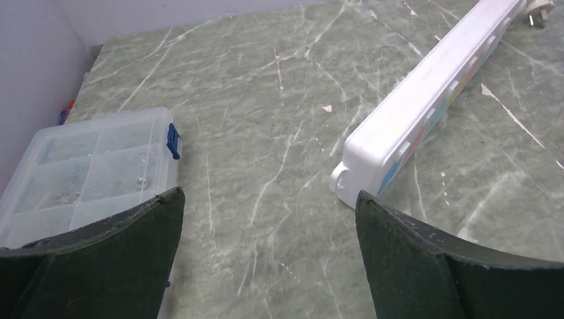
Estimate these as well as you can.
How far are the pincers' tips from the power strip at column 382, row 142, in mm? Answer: 87
